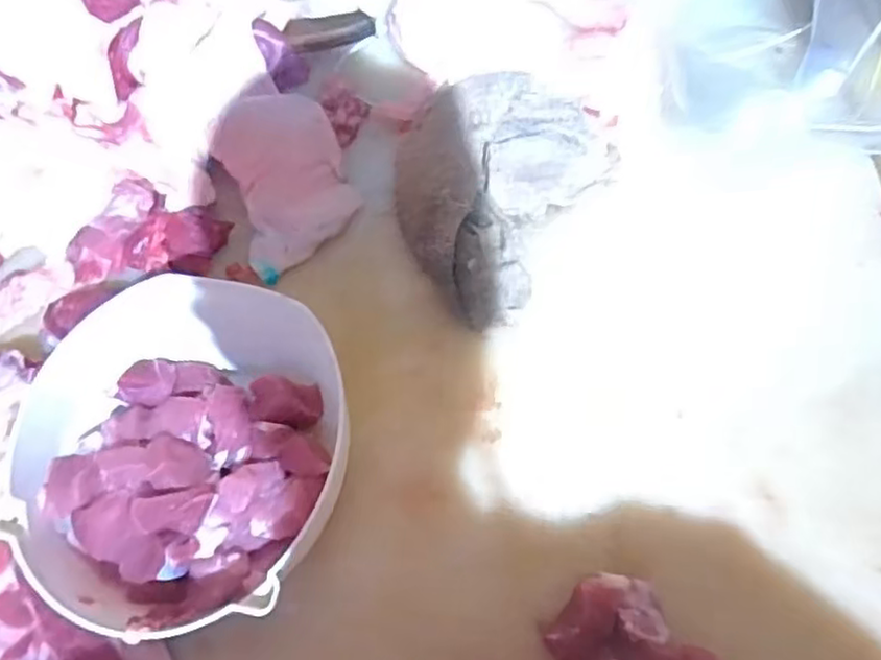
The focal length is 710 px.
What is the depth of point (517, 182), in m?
0.554
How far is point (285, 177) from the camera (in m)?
0.585
